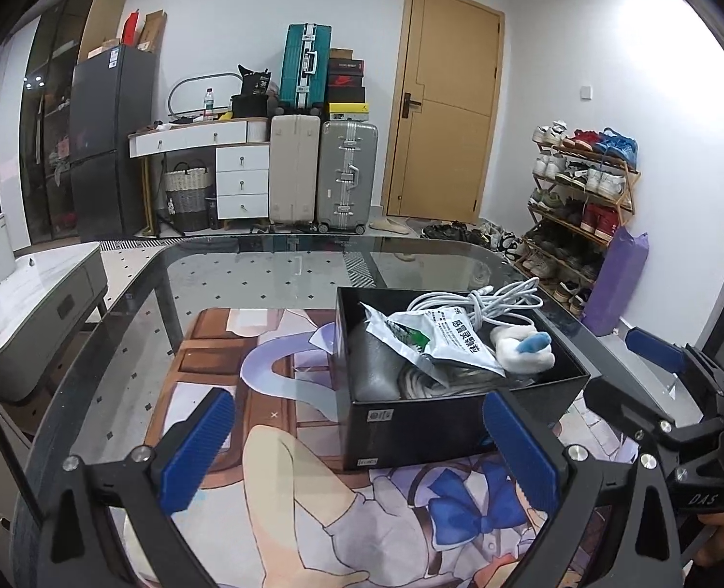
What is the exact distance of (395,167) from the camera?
223.0 centimetres

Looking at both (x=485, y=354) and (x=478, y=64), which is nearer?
(x=485, y=354)

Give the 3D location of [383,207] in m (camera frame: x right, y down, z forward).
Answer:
(0.182, -0.723, 2.393)

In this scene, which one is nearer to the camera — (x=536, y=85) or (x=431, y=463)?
(x=431, y=463)

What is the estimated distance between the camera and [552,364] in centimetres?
16.8

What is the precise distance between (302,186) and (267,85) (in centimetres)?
72.4

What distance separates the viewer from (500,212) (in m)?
2.281

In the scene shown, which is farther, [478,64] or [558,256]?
[478,64]

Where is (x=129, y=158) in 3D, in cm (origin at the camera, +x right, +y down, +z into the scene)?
(-156.5, -93.4, 139.4)

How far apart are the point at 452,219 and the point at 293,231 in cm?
146.8

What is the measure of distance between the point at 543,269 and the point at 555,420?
1731 millimetres

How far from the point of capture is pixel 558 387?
0.527 ft

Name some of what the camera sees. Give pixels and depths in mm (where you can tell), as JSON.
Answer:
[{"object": "coiled white cable", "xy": [477, 301]}, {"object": "white drawer desk", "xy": [226, 176], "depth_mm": 1611}, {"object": "printed anime mat", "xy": [274, 490], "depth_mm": 151}, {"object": "low white cabinet", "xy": [23, 316]}, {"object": "silver medicine pouch", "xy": [439, 340], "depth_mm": 175}, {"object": "door", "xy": [443, 108], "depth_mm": 2009}]

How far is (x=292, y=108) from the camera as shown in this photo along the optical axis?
151.0cm

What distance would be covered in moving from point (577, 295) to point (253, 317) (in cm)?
160.7

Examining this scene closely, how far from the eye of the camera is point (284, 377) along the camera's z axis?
0.241 metres

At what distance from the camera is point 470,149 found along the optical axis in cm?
222.2

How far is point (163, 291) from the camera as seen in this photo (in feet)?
1.318
